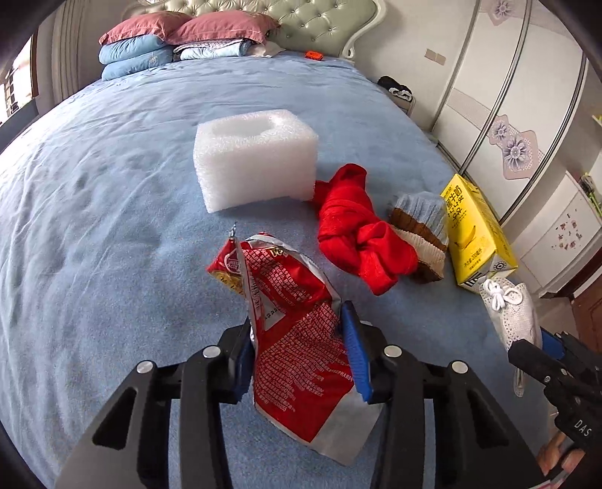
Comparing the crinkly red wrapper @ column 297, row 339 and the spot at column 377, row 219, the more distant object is the spot at column 377, row 219.
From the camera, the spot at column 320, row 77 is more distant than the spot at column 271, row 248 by 49.7 cm.
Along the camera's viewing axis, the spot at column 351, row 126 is 33.2 cm out.
